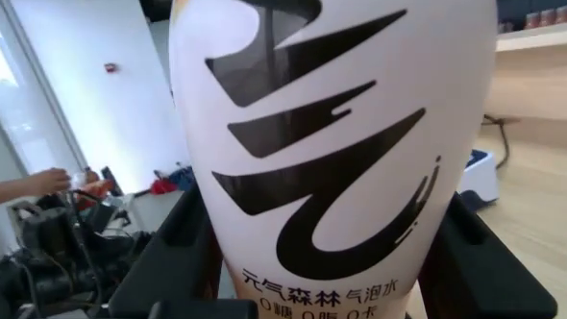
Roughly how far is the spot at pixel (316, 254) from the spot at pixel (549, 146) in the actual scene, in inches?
About 24.6 inches

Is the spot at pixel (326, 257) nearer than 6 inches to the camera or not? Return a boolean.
True

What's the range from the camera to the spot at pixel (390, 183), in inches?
About 2.4 inches

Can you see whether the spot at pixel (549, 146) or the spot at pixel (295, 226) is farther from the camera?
The spot at pixel (549, 146)

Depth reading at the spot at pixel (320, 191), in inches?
About 2.4 inches

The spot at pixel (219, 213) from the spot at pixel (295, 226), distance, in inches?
About 0.8 inches

